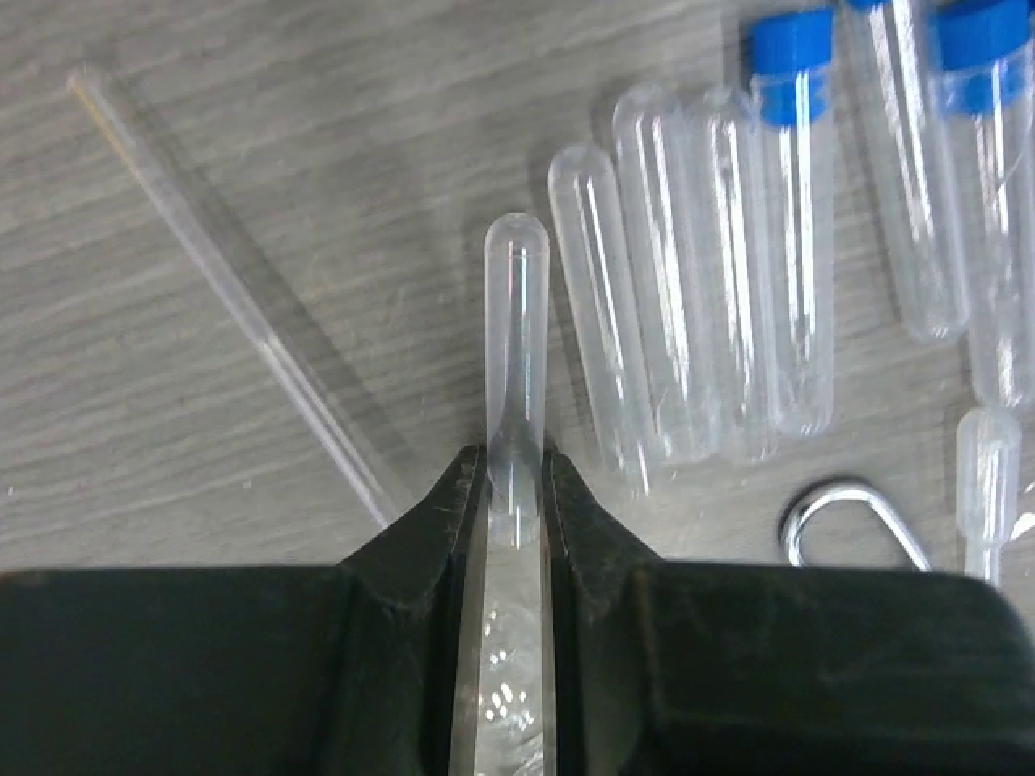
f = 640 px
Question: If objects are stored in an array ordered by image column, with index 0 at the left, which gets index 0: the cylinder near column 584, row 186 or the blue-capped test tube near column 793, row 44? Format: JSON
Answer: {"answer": "the cylinder"}

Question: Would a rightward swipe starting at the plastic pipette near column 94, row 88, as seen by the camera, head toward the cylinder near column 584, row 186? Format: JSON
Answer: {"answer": "yes"}

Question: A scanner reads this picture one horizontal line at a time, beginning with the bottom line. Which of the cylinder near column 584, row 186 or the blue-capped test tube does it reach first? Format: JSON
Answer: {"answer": "the cylinder"}

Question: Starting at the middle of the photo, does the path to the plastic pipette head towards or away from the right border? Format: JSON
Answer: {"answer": "away from"}

